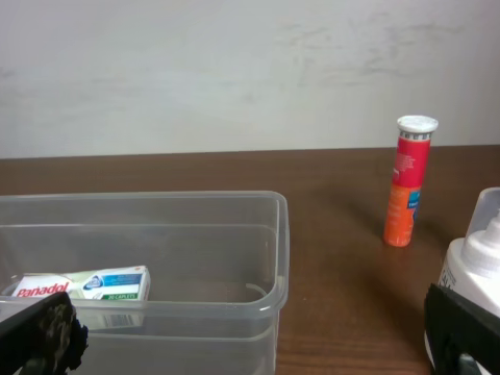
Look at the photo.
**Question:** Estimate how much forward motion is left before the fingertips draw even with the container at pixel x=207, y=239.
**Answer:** Estimated 199mm.

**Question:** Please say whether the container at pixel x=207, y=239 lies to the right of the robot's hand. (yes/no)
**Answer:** no

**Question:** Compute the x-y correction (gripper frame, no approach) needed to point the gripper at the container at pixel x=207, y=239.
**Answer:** Move 28mm to the left and 107mm down.

